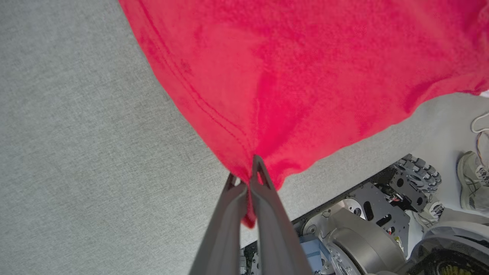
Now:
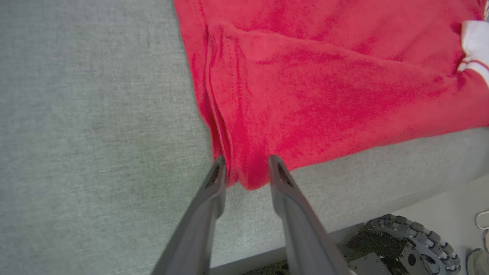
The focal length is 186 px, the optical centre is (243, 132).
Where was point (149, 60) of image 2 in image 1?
[191, 164]
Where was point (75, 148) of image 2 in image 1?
[172, 225]
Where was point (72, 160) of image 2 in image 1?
[173, 230]
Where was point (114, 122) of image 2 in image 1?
[186, 206]
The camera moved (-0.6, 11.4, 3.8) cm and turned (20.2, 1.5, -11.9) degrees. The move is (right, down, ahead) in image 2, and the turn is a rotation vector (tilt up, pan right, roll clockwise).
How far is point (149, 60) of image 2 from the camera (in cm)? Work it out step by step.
Same point in image 1: (191, 164)
Lens distortion: small
With the camera's turn undone = (191, 164) rotated by (-20.2, -1.5, 11.9) degrees = (165, 225)
Shift in y = 225 - 60 = 165 px
Pixels from centre = 225 - 132 = 93 px
Depth = (focal length * move down - pixels from centre * move ahead) / shift = (186 * 11.4 - 93 * 3.8) / 165 = (2120.4 - 353.4) / 165 = 1767 / 165 = 10.7 cm
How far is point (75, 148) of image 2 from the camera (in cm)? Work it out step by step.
Same point in image 1: (172, 225)
Lens distortion: too large to triangulate
Estimated depth ≈ 9.2 cm
